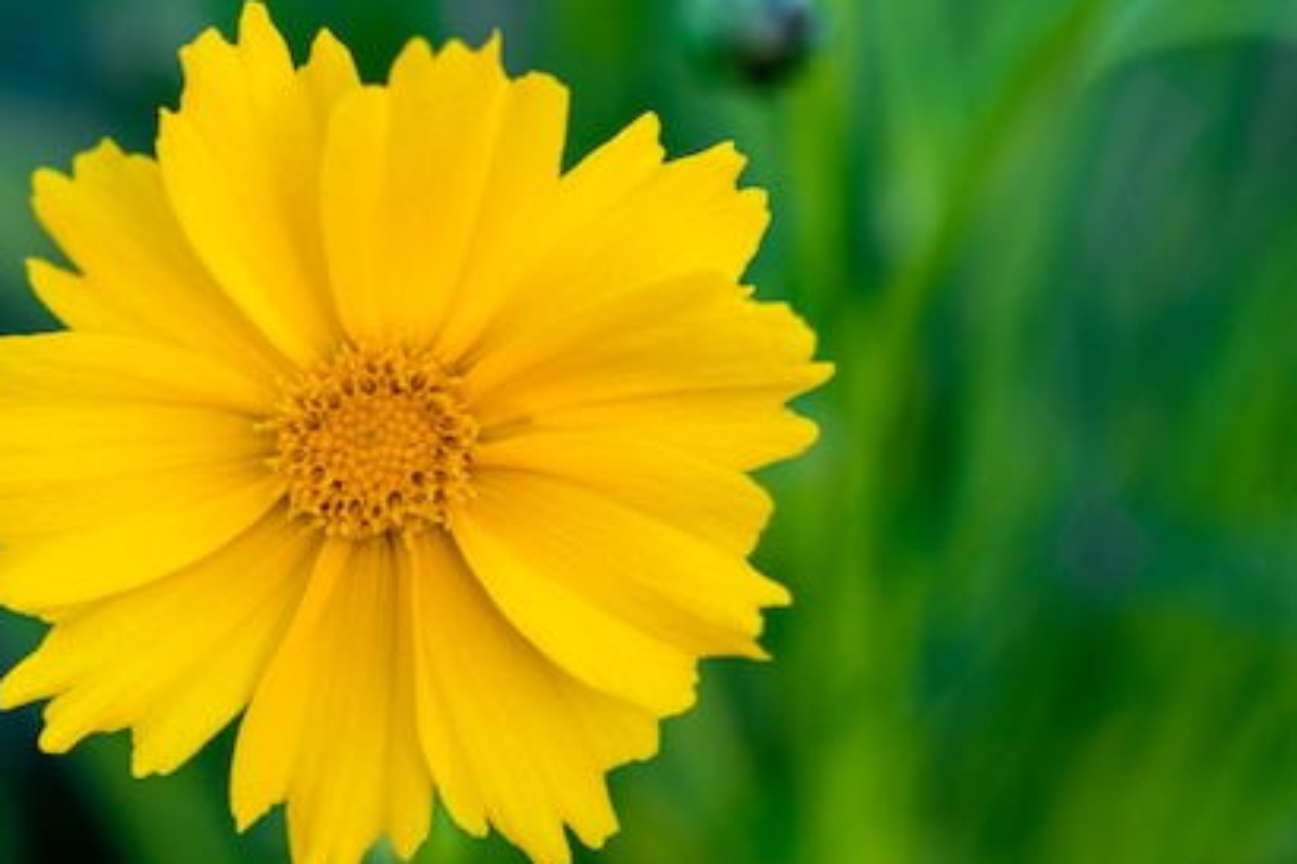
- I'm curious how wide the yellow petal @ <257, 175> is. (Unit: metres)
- roughly 0.009 metres
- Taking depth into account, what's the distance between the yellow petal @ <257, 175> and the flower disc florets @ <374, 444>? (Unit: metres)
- It's about 0.017 metres.
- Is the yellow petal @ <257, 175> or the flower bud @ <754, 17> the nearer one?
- Closer: the yellow petal
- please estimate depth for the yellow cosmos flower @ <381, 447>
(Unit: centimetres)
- Around 22.0 centimetres.
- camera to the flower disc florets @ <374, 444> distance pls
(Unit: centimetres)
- It's roughly 21.9 centimetres from the lens.
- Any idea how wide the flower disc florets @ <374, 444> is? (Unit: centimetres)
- Looks like 1.2 centimetres.
